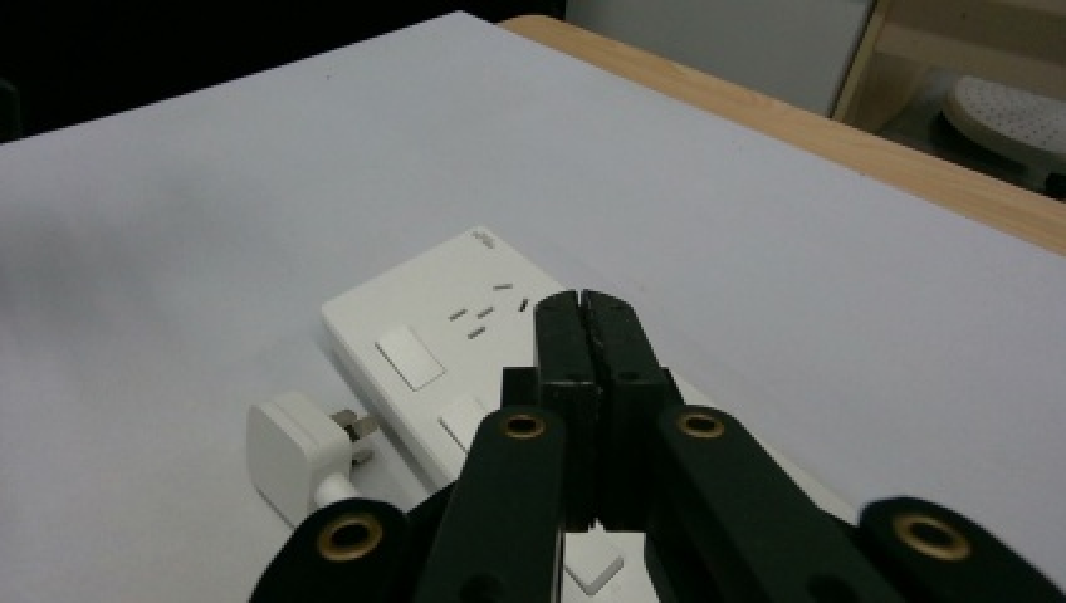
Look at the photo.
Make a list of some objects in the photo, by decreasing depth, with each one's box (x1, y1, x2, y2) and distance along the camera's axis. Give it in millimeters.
white power strip: [322, 226, 656, 603]; 209 mm
white power plug: [246, 392, 377, 525]; 165 mm

